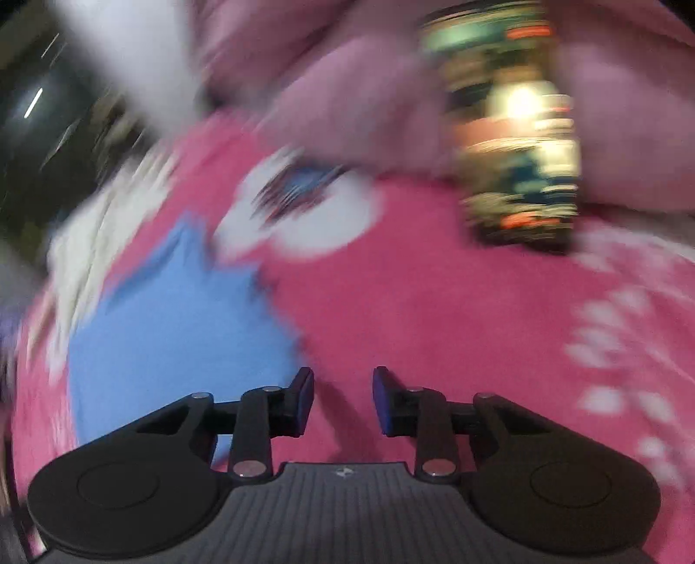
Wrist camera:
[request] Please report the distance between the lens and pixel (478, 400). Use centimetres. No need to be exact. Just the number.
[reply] 9
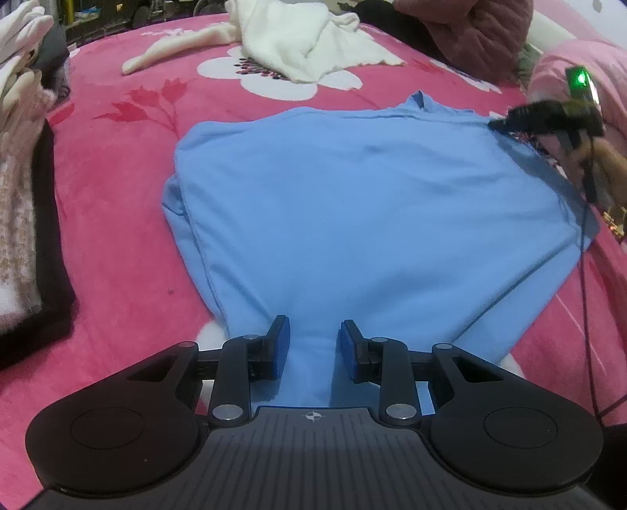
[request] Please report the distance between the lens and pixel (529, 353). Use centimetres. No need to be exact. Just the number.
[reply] 17
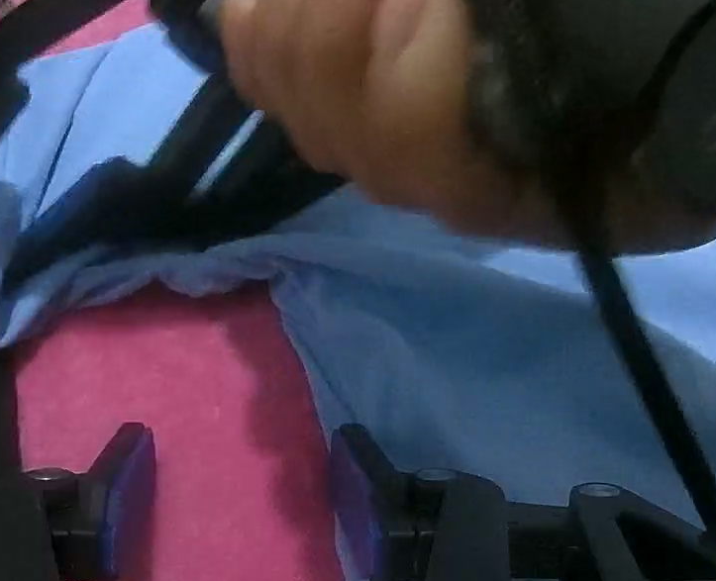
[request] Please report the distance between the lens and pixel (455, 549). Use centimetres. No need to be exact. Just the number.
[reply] 8
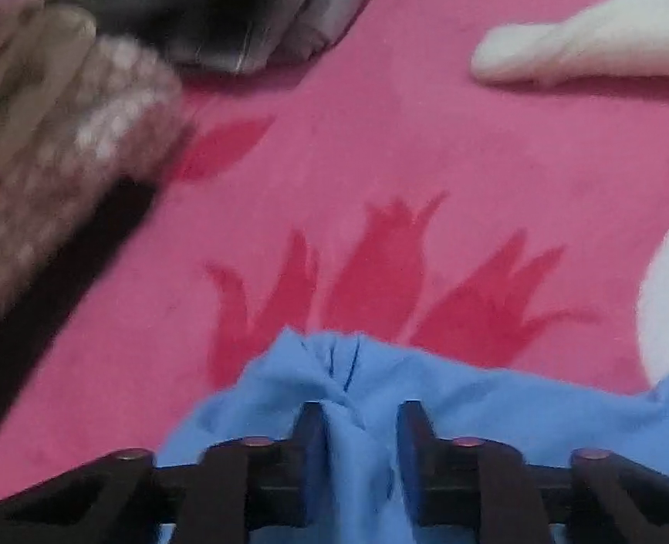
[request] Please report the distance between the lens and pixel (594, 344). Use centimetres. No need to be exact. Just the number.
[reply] 15
